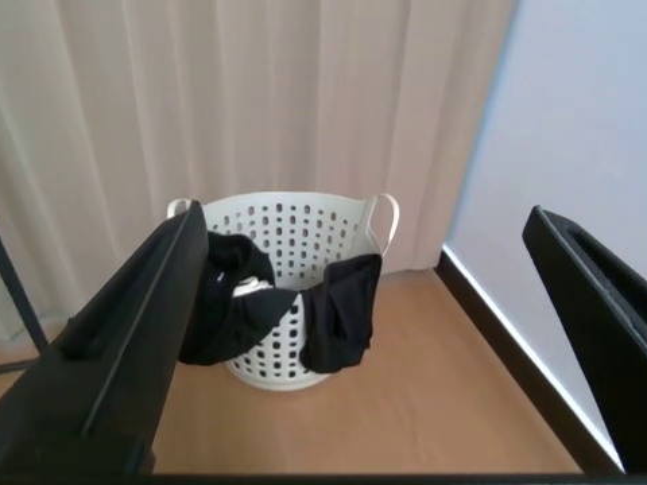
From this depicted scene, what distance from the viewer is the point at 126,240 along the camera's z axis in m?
1.054

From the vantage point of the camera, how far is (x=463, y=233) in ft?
4.069

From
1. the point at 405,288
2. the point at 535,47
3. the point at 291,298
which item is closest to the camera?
the point at 291,298

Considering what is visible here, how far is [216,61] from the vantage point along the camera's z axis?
0.832 meters

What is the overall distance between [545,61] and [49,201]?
1044 millimetres

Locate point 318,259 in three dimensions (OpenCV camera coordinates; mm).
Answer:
(-12, 45, 1170)

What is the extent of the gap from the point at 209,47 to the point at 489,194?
2.418ft

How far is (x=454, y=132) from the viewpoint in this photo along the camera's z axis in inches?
42.44

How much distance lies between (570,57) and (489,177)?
33.8cm

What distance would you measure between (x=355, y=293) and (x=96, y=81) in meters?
0.612

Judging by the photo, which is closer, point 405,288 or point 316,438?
point 316,438

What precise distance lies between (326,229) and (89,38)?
0.636 m

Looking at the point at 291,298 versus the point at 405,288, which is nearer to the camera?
the point at 291,298

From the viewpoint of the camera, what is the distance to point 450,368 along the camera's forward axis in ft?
3.606

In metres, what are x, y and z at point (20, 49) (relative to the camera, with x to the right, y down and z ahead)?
(-0.512, -0.328, 0.743)

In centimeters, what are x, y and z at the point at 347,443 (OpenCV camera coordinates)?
(5.0, 42.4, 91.7)

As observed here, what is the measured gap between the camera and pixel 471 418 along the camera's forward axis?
98.6cm

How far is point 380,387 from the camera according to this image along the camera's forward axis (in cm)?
103.7

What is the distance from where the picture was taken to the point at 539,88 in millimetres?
899

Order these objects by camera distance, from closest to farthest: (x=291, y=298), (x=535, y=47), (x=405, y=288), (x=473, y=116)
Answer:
(x=291, y=298) → (x=535, y=47) → (x=473, y=116) → (x=405, y=288)

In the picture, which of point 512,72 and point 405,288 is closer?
point 512,72

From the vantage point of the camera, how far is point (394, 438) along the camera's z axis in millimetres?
933

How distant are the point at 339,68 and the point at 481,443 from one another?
859mm
